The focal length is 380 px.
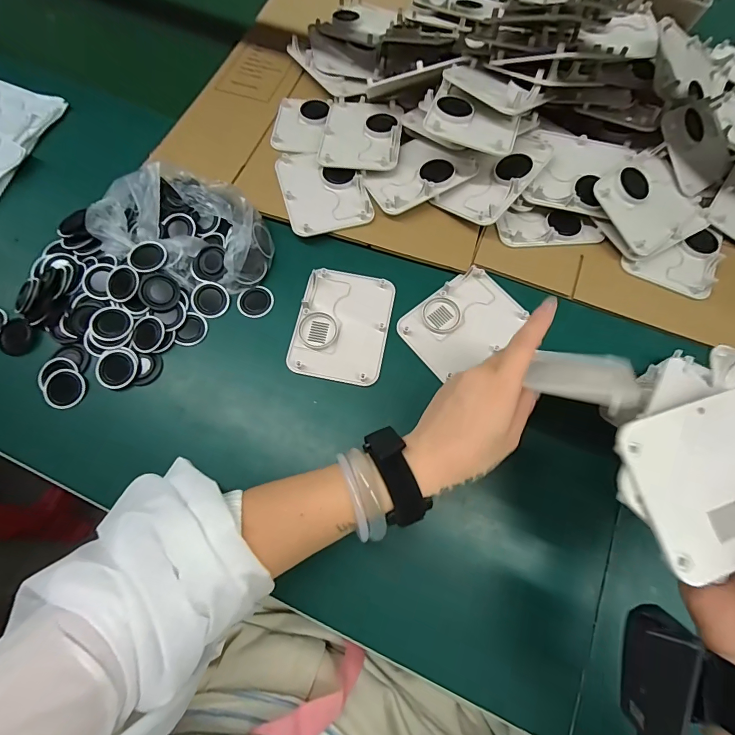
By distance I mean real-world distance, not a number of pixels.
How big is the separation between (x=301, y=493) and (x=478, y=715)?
1.149 feet

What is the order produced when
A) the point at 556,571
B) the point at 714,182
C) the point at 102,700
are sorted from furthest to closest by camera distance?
1. the point at 714,182
2. the point at 556,571
3. the point at 102,700

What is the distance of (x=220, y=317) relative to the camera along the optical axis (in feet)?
1.361

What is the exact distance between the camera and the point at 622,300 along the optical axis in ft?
1.381

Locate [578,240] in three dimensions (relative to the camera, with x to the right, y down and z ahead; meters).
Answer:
(0.247, -0.149, 0.449)

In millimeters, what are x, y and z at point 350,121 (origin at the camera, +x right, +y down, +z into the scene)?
(-22, -313, 488)

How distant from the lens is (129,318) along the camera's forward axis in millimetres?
403

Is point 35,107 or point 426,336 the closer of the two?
point 426,336

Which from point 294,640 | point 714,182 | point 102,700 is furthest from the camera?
point 714,182

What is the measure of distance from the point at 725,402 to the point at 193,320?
462 millimetres

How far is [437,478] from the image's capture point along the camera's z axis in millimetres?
267

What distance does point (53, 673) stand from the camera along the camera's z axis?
0.183 m

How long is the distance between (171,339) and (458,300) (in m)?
0.311

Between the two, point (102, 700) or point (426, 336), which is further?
point (426, 336)

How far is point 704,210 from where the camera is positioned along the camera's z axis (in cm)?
45.0

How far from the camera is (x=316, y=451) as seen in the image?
371 mm

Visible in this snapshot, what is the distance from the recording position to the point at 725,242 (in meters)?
0.444

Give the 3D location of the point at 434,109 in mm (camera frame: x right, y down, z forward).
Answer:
(73, -279, 414)

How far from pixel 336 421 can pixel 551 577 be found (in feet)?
0.791

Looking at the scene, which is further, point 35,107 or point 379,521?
point 35,107

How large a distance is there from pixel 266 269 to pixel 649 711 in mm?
462

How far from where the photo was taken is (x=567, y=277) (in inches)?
16.95

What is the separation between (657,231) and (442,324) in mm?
264
